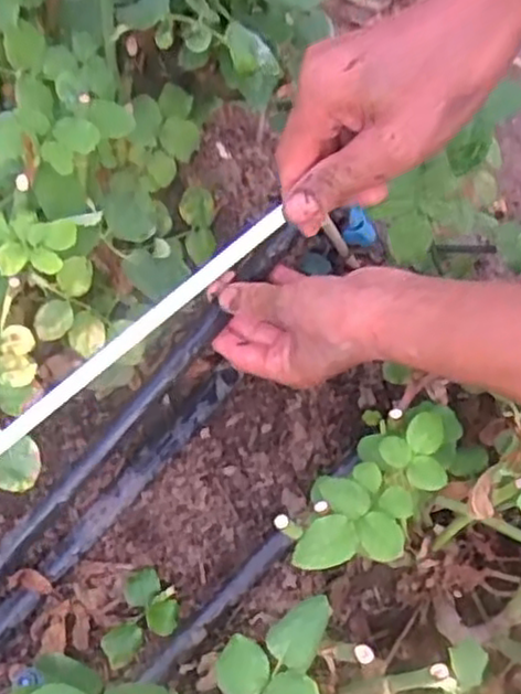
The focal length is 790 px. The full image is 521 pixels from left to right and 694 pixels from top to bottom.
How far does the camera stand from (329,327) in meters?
0.453

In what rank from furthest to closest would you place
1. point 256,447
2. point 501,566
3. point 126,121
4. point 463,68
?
point 256,447 → point 501,566 → point 126,121 → point 463,68

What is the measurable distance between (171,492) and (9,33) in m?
0.312

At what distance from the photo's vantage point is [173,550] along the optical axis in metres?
0.560

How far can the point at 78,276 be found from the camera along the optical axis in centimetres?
48.7

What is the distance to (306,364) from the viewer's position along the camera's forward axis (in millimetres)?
475

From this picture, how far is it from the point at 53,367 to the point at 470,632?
0.348 meters

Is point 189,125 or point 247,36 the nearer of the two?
point 247,36

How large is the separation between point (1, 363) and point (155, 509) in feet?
0.580

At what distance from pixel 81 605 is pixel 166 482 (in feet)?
0.349

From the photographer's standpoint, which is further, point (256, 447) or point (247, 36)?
point (256, 447)

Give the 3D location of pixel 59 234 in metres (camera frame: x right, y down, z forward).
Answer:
(-0.104, -0.057, 0.411)

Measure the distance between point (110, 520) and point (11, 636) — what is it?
4.15 inches

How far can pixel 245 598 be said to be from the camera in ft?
1.715

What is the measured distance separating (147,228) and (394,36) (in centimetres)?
18.5

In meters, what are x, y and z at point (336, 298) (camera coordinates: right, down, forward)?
(0.043, -0.026, 0.452)

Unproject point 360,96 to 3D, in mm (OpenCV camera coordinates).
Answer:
(44, -110, 367)

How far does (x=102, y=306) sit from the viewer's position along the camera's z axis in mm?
545

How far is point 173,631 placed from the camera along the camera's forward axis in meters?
0.523

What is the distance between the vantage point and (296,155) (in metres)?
0.392

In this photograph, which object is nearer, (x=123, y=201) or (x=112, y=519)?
(x=123, y=201)

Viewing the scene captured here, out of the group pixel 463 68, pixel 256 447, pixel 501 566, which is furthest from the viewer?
pixel 256 447

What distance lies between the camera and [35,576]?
21.08 inches
